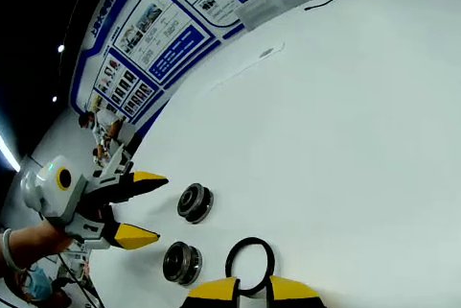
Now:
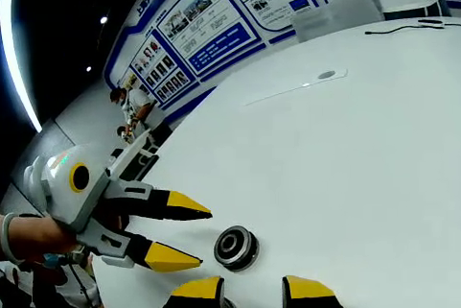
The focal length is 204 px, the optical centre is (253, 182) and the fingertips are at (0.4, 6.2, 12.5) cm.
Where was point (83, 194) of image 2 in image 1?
[69, 191]
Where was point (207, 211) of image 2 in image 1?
[164, 178]
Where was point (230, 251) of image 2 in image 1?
[188, 203]
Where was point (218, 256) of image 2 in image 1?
[180, 211]
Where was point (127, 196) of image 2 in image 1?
[102, 186]
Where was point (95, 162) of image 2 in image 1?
[74, 167]
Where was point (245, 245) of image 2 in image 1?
[199, 196]
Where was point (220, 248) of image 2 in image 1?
[181, 204]
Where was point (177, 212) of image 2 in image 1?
[141, 188]
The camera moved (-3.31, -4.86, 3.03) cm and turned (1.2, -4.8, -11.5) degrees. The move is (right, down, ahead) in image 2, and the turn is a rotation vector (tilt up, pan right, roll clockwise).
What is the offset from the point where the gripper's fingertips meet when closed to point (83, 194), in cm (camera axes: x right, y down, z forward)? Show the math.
Same point in image 1: (69, 191)
Lens distortion: too large to triangulate
Depth ≈ 14.1 cm
Right of the camera ≈ -15.8 cm
Down from the camera ≈ 1.1 cm
Offset = (right, down, depth) − fingertips = (-15.8, 1.1, 14.1) − (0.4, 6.2, 12.5) = (-16.2, -5.1, 1.6) cm
If I closed now, would that point be between the fingertips? no
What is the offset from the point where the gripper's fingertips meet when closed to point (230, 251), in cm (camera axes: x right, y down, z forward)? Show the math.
Same point in image 1: (188, 203)
Lens distortion: small
With the camera's turn undone = (188, 203) rotated by (-1.2, 4.8, 11.5) degrees = (203, 195)
Shift in y = 195 − 251 = -56 px
Pixels from centre = 195 − 182 = 13 px
Depth = (focal length × move down − pixels from centre × move ahead) ÷ shift = (204 × (-4.86) − 13 × 3.03) ÷ (-56) = (-991.44 − 39.39) ÷ (-56) = -1030.83 ÷ (-56) = 18.4 cm
Right of the camera ≈ -2.1 cm
Down from the camera ≈ 6.6 cm
Offset = (right, down, depth) − fingertips = (-2.1, 6.6, 18.4) − (0.4, 6.2, 12.5) = (-2.5, 0.4, 5.9) cm
If I closed now, would that point be between the fingertips? no
